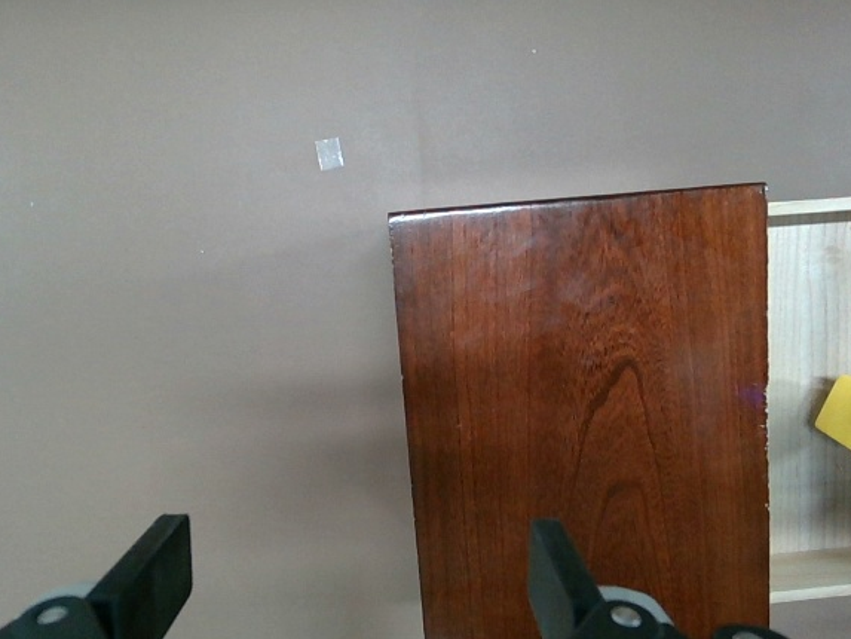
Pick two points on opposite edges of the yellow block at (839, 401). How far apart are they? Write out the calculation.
Actual size ≈ 5.8 cm
Edges: (839, 376), (839, 445)
Size in pixels = 445 - 376 = 69 px
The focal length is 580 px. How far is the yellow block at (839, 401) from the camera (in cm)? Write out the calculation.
Depth = focal length · actual size / size in pixels = 580 · 5.8 / 69 = 48.8 cm
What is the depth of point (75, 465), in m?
0.620
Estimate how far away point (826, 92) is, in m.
0.574
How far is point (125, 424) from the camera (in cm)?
61.5
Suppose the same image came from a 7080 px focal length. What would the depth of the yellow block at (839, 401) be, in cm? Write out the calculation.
Depth = focal length · actual size / size in pixels = 7080 · 5.8 / 69 = 595.1 cm
